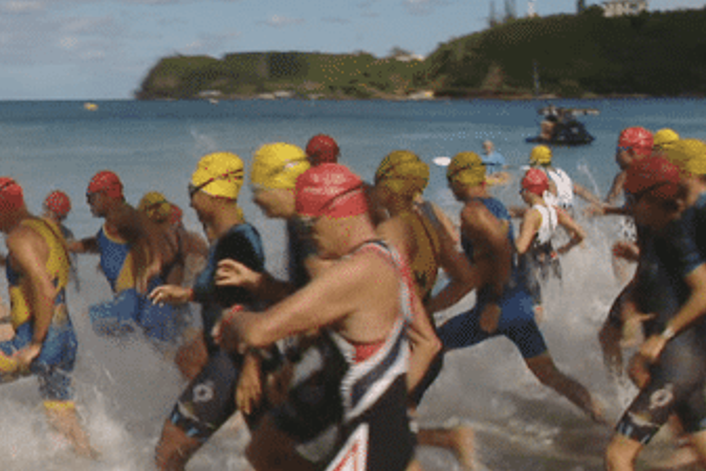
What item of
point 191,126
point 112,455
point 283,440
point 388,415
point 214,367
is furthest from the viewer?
point 191,126

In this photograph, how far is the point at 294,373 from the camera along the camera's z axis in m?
3.30

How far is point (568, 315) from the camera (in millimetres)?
10008

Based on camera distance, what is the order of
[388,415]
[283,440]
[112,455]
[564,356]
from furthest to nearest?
[564,356] > [112,455] > [283,440] > [388,415]

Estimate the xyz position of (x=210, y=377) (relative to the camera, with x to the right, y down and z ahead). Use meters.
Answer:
(-0.63, 0.63, 4.43)

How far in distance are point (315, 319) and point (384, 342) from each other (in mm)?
253

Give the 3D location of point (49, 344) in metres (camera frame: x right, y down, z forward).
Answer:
(-1.64, 0.59, 5.48)

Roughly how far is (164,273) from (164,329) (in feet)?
1.15

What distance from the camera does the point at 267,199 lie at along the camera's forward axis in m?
3.99

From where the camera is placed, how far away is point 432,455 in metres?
5.91

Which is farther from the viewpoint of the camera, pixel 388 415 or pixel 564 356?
pixel 564 356

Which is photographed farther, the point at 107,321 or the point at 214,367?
the point at 107,321

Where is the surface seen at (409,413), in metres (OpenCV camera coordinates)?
(0.19, 0.60, 3.35)

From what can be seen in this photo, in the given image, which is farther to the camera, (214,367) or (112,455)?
(112,455)

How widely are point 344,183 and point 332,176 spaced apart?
44 mm

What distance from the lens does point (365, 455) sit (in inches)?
118

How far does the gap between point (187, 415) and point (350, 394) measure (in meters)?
1.69

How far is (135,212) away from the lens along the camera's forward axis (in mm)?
6290

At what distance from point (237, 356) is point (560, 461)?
2.49 meters

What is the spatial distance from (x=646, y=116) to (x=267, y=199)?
7912cm

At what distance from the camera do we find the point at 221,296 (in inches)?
164

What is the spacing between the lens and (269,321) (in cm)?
286

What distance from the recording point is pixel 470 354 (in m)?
8.37
